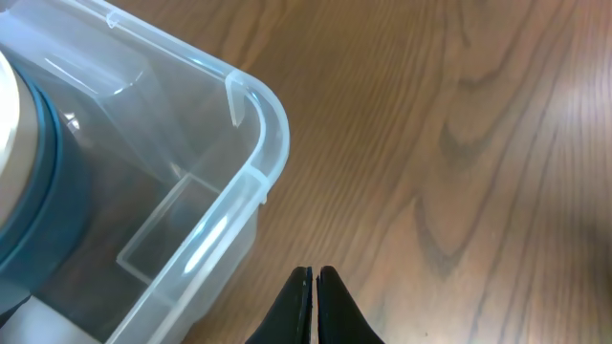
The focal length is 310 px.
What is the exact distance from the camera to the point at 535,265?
23.0cm

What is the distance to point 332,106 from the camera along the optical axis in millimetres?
276

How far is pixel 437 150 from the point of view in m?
0.264

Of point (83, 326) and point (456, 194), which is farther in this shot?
point (456, 194)

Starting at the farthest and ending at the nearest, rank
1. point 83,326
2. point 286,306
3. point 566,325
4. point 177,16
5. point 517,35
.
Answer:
1. point 517,35
2. point 177,16
3. point 566,325
4. point 83,326
5. point 286,306

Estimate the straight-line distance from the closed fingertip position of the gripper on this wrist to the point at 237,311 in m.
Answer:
0.130

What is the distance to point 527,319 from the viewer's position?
213 millimetres

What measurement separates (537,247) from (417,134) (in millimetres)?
126

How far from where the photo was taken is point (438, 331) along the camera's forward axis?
0.206 m

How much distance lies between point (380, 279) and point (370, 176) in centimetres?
7.9

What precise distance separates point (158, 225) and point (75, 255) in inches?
2.16

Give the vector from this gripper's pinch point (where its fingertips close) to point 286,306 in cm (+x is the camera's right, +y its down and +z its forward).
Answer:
(-0.4, -0.4, -2.7)

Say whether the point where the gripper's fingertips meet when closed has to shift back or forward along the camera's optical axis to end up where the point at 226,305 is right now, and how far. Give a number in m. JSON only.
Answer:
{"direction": "forward", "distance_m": 0.109}

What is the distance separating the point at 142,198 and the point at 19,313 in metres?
0.096

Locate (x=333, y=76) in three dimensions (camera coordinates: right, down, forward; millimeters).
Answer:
(23, -89, 290)

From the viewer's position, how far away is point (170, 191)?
0.759ft

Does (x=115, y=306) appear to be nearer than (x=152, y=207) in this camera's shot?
Yes

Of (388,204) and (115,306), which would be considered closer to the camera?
(115,306)

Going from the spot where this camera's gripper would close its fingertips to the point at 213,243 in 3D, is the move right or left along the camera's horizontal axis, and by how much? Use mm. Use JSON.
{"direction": "left", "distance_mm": 28}

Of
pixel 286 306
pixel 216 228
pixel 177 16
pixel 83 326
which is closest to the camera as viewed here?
pixel 286 306

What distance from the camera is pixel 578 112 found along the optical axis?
29.3 centimetres

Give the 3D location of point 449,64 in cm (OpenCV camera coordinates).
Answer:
(14.1, -10.8, 30.7)

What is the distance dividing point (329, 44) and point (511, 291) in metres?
0.261

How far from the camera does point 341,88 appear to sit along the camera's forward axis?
0.936 feet

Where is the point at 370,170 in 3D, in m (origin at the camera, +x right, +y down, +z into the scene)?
(0.050, -0.002, 0.252)

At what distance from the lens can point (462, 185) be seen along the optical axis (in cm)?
25.2

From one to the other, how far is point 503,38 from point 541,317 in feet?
0.898
